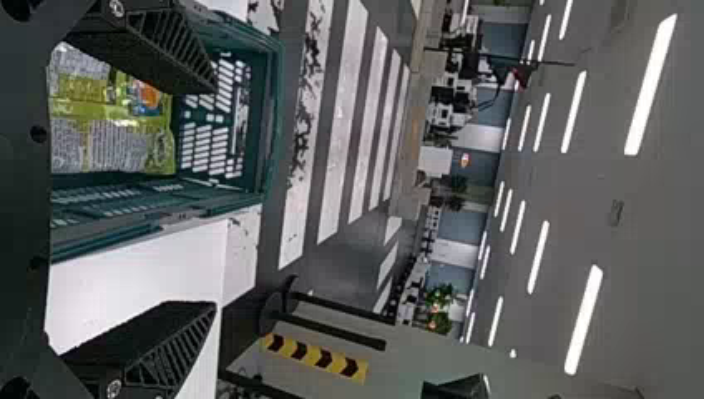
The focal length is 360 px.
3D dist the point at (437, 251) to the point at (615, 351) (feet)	39.8
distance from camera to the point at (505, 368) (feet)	8.9
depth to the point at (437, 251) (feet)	49.4
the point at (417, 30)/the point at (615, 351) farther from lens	point at (417, 30)
